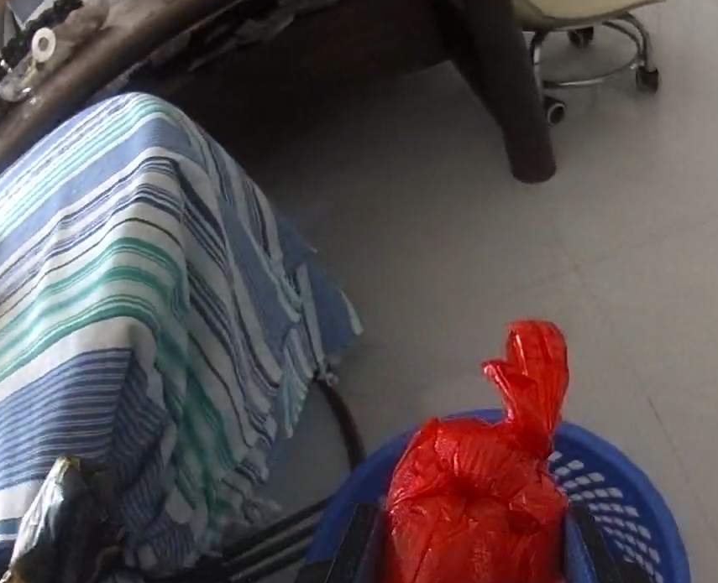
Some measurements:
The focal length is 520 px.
distance camera to the point at (602, 79) - 0.793 meters
the point at (691, 165) z-depth - 0.686 meters
the point at (239, 540)/the point at (505, 535) closer to camera - The point at (505, 535)
range to the point at (530, 7) - 0.675 meters
depth to the point at (135, 1) - 0.753 meters
the point at (556, 555) to the point at (135, 1) dist - 0.988 meters
